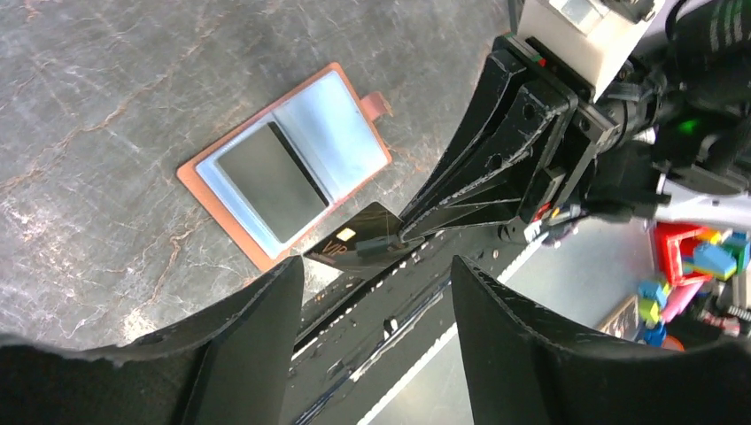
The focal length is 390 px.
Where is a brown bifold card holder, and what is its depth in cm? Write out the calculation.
Position in the image: (285, 167)
Opposite edges: (219, 223), (362, 97)
Size in the image = √((362 - 219)² + (223 - 97)²) = 191 px
Real size ≈ 16.2 cm
Distance from the camera = focal length · real size / size in the image = 390 · 16.2 / 191 = 33.1 cm
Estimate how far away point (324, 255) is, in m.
0.221
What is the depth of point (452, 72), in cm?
40.5
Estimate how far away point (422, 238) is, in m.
0.267
